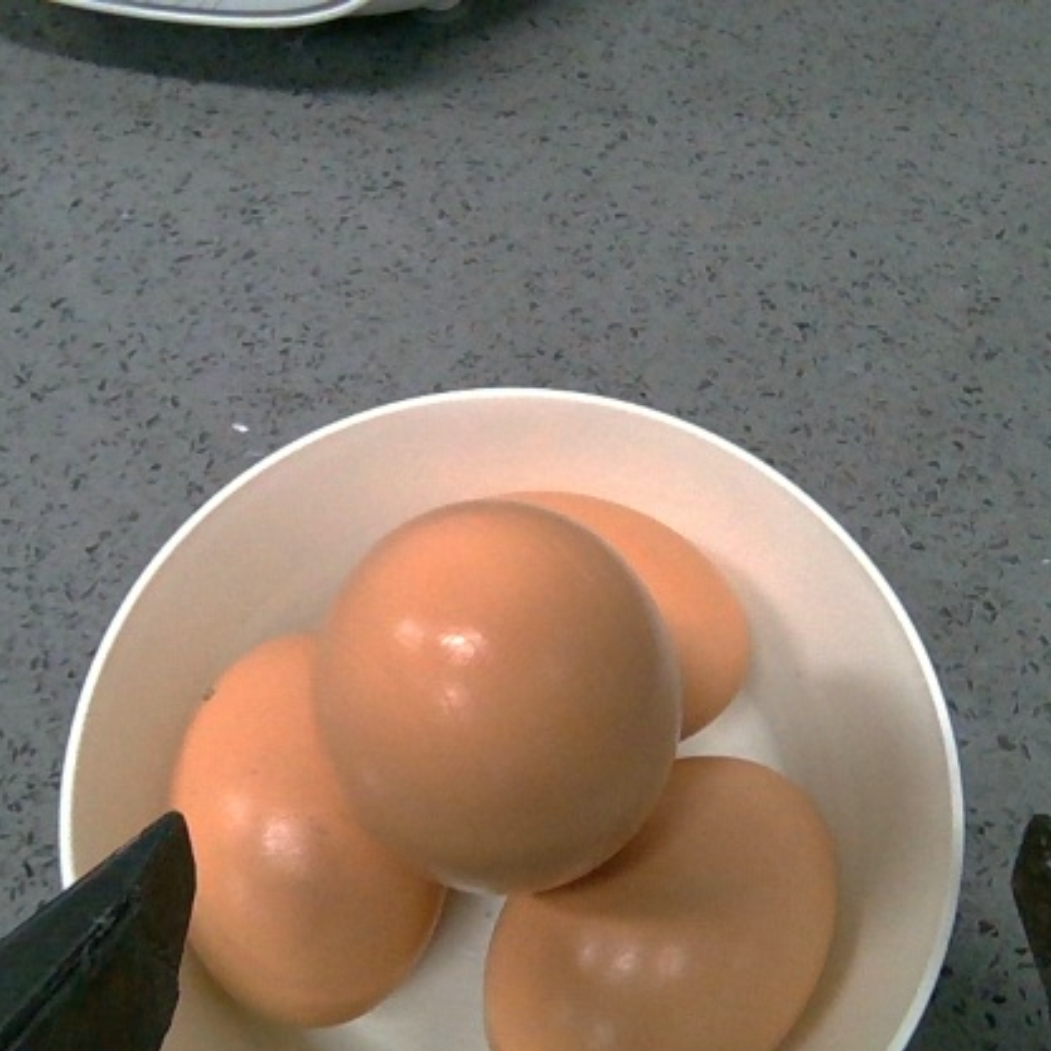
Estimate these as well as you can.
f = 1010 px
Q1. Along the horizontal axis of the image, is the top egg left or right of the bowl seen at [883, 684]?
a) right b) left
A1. b) left

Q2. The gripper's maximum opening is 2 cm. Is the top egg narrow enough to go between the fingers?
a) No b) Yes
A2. a) No

